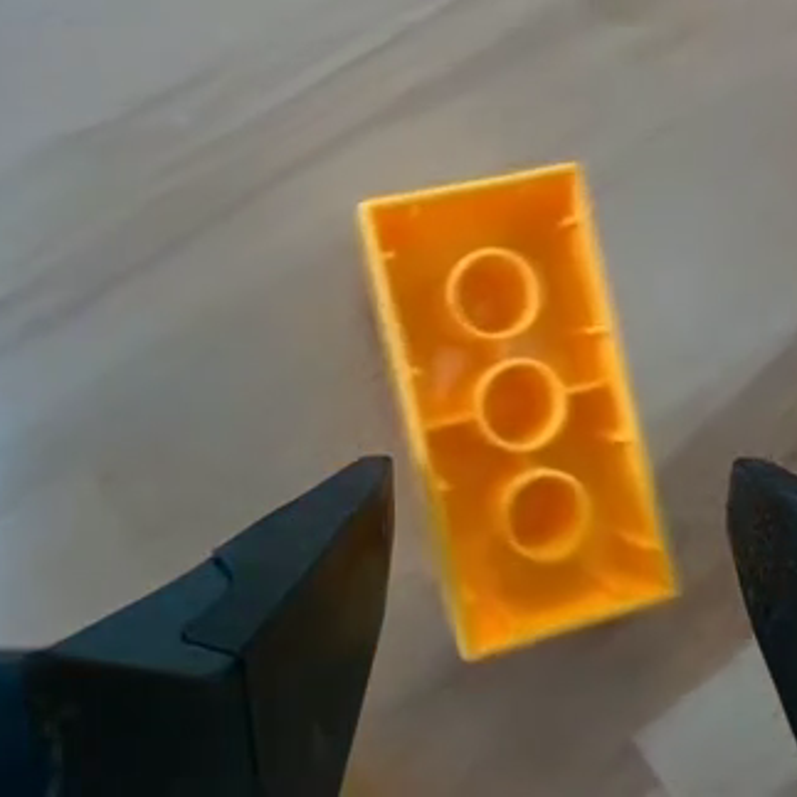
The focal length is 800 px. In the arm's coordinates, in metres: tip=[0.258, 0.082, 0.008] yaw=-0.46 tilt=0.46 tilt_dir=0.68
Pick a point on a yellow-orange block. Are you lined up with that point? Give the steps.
Yellow-orange block: at (519, 413)
Going straight down, the gripper lands at: (566, 496)
Offset right in the picture ~ -0.006 m
Offset up in the picture ~ 0.012 m
Picture right, in the arm's axes = (cos(yaw), sin(yaw)) = (cos(-0.46), sin(-0.46)) = (0.896, -0.444)
Picture up, in the arm's axes = (-sin(yaw), cos(yaw)) = (0.444, 0.896)
Move = offset right * picture right + offset up * picture up = -0.006 * (0.896, -0.444) + 0.012 * (0.444, 0.896) = (0.000, 0.013) m
Goal = tip + move = (0.258, 0.082) + (0.000, 0.013) = (0.258, 0.095) m
Distance to move = sqrt(0.000**2 + 0.013**2) = 0.013 m
Lined up (within 0.02 m)? 0.013 < 0.02, so yes
